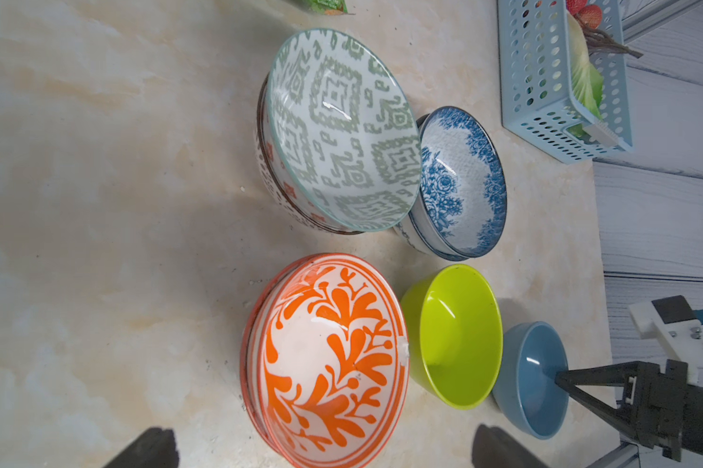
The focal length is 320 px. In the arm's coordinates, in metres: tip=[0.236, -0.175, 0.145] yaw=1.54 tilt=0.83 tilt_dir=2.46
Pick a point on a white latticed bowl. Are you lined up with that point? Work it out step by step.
White latticed bowl: pixel (271, 172)
Going straight down, the gripper lands at: (198, 364)
Gap right in the image ≈ 0.021 m
Gap up in the image ≈ 0.106 m
Image right, in the arm's axes = (cos(yaw), sin(yaw)) = (cos(1.54), sin(1.54)) = (0.031, 1.000)
Image up, in the arm's axes = (-sin(yaw), cos(yaw)) = (-1.000, 0.031)
Move = gap right × image right + gap up × image up = 0.021 × (0.031, 1.000) + 0.106 × (-1.000, 0.031) = (-0.105, 0.024) m
Target = tip + move = (0.236, -0.175) + (-0.105, 0.024) = (0.131, -0.151) m
Distance to move = √((-0.105)² + 0.024²) = 0.108 m
Lined up (within 0.02 m)? 0.108 ≥ 0.02, so no
